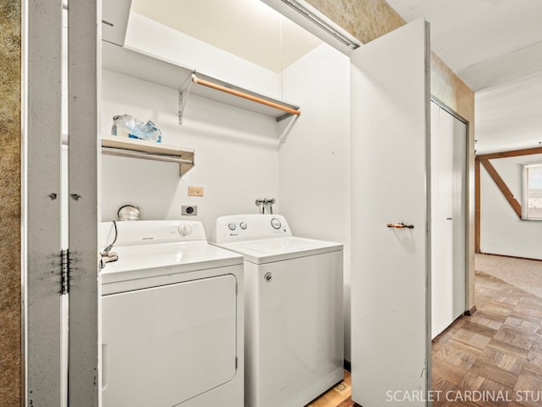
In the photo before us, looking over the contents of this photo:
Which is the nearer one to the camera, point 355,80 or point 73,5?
point 73,5

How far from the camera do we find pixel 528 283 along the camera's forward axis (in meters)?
3.79

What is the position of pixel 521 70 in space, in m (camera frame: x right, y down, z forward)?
(2.34, -1.24, 2.31)

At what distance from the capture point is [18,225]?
1.65ft

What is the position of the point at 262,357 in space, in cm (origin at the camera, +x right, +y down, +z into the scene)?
(-4, 85, 139)

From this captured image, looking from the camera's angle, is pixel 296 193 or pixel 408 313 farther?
pixel 296 193

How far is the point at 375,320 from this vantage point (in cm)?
146

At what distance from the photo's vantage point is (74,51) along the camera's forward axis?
562 mm

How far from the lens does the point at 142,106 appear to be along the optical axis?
184 centimetres

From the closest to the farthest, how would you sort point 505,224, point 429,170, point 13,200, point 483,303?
point 13,200 < point 429,170 < point 483,303 < point 505,224

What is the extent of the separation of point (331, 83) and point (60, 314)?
2.18 m

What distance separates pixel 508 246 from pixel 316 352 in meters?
6.58

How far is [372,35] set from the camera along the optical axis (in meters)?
1.61

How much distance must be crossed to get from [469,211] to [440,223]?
77 centimetres

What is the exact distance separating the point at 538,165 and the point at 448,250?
17.0ft

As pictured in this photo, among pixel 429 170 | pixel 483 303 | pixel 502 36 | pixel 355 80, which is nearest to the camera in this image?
pixel 429 170

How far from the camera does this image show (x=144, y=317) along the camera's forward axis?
1.10 m

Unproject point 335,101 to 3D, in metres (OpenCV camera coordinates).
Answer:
(0.53, -0.82, 2.04)

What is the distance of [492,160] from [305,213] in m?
6.26

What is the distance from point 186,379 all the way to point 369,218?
1.26 meters

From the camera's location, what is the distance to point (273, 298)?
143 cm

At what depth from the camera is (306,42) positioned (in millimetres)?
2155
